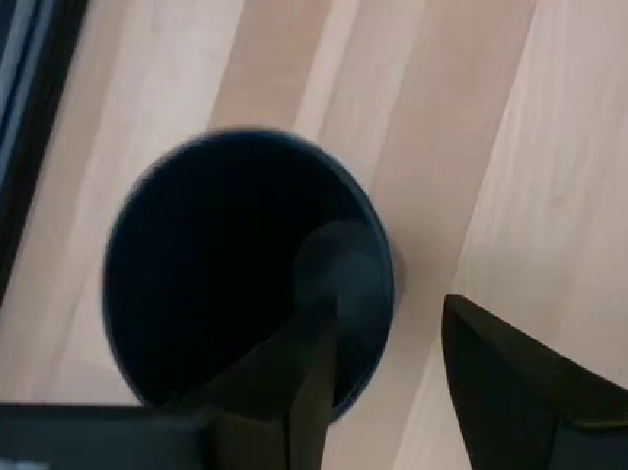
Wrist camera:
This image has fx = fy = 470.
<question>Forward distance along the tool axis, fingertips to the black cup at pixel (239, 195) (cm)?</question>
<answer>5.0</answer>
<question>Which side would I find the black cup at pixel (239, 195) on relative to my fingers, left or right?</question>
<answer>left</answer>
